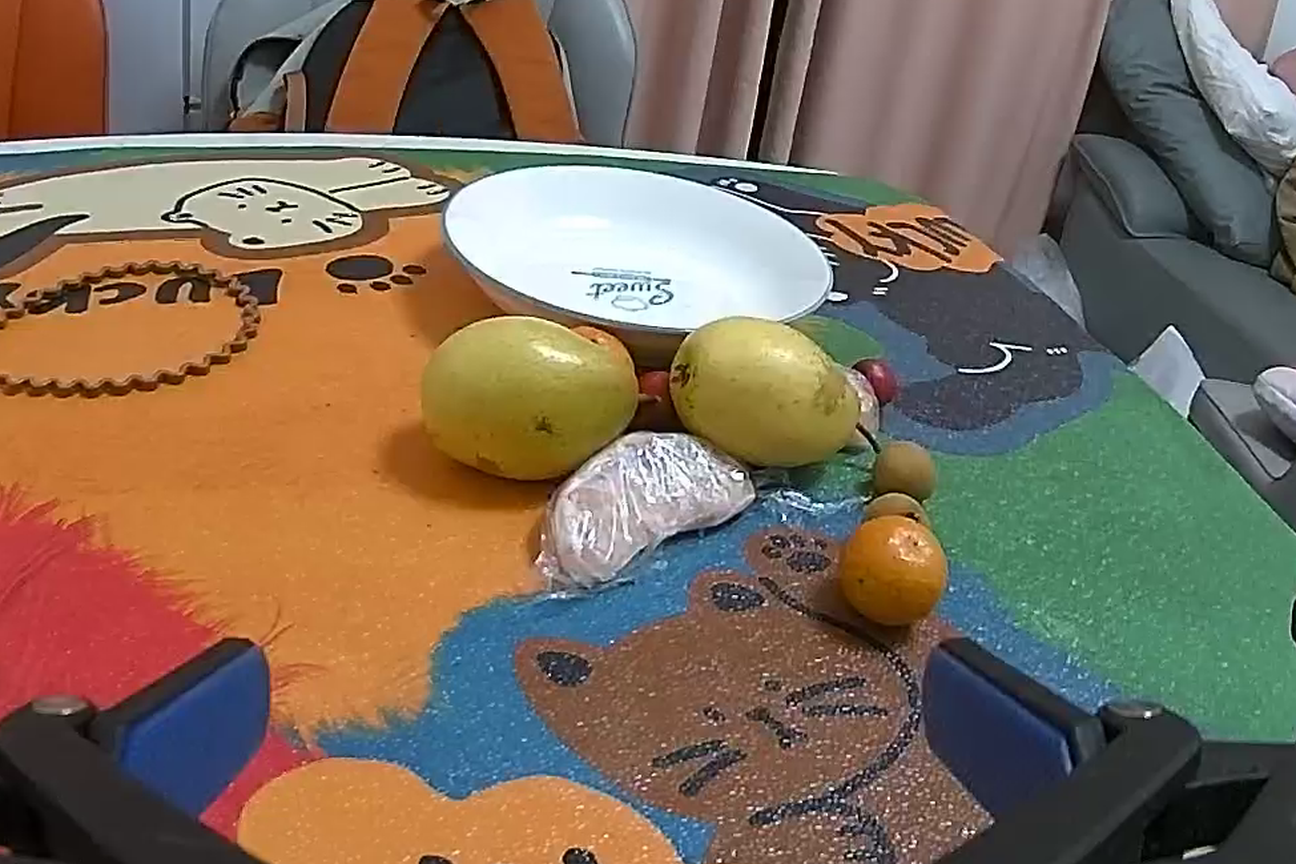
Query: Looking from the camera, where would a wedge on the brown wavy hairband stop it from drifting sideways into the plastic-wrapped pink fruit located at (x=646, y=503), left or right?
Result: Right.
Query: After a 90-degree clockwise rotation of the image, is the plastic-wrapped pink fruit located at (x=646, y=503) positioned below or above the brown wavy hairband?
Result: Below.
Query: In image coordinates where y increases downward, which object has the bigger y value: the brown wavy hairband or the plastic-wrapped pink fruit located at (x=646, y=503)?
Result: The plastic-wrapped pink fruit.
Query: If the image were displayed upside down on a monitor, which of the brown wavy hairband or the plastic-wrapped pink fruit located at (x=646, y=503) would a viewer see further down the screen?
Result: The brown wavy hairband.
